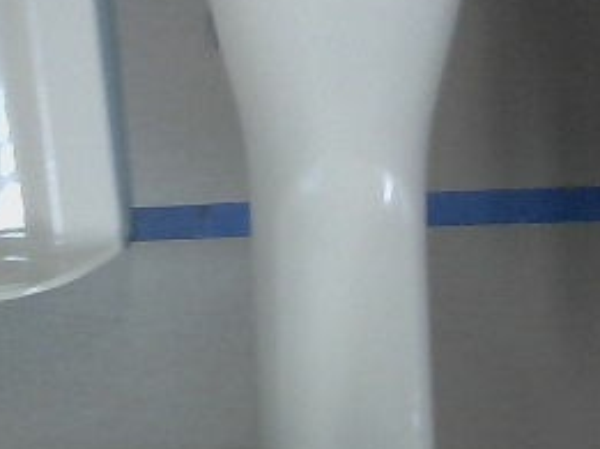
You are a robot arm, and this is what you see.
Operator: What's the distance to the white brush at <341, 185> from the camera position? I need it in centimeters. Leave out the unit.
Robot: 13.8
Operator: Out of pixel <208, 385> and pixel <332, 84>, which one is the farther away?
Robot: pixel <208, 385>
Operator: What's the distance between pixel <454, 341> and the white brush at <341, 185>? I need it in centimeters. Leave out the unit.
Robot: 18.3
Operator: distance pixel <332, 84> and pixel <106, 268>
I need it in centimeters. Leave out the unit.
Robot: 18.5
Operator: Give me the range from the camera to pixel <527, 118>. I need it in centimeters. Leave out the unit.
Robot: 29.7
Operator: Depth of pixel <106, 268> from the viewer? I need it in centimeters. Leave out the unit.
Robot: 31.0
Operator: Looking at this photo, what's the depth of pixel <212, 180>? I need it in centimeters. Leave out the unit.
Robot: 30.3
